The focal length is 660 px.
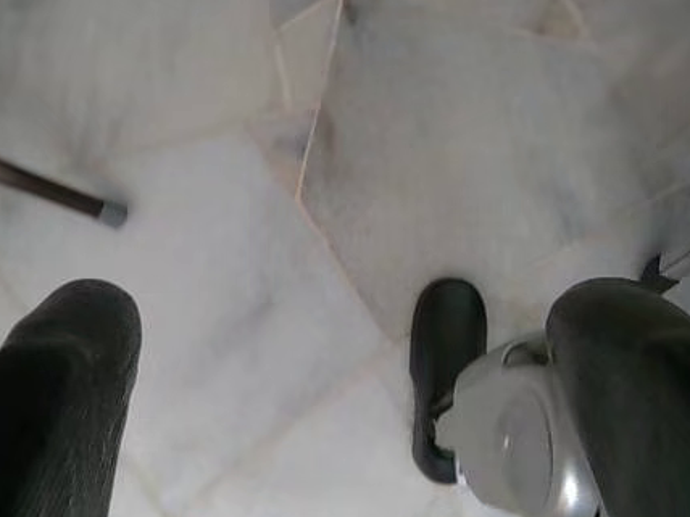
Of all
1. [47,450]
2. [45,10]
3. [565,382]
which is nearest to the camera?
[47,450]

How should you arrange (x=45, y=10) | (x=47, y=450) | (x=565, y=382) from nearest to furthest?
(x=47, y=450) → (x=565, y=382) → (x=45, y=10)

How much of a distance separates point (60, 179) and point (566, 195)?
480 millimetres

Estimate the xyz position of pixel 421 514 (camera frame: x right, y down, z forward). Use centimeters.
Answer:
(7.3, 24.8, 63.7)

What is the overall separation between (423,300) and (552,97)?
0.725ft

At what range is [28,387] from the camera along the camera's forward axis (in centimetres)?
6.8

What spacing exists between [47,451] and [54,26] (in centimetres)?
65.1

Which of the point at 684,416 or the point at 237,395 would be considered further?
the point at 237,395

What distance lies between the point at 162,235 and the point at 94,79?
16.2 cm

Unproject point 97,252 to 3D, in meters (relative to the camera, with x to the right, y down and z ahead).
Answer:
(-0.240, -0.006, 0.626)

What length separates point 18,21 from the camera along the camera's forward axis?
2.016ft

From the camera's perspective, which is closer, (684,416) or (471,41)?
(684,416)

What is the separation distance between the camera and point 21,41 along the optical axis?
615 mm

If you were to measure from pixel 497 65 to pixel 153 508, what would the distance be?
1.765 ft

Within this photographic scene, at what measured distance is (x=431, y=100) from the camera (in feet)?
2.04

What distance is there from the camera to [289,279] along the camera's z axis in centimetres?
62.9

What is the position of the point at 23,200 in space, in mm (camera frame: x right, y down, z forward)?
(-313, -57, 623)

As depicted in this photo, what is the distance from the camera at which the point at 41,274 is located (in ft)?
2.06

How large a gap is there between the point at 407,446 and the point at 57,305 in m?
0.58

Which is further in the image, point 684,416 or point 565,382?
point 565,382

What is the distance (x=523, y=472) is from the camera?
285mm

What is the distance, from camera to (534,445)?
277 millimetres

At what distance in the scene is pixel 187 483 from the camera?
2.085 feet
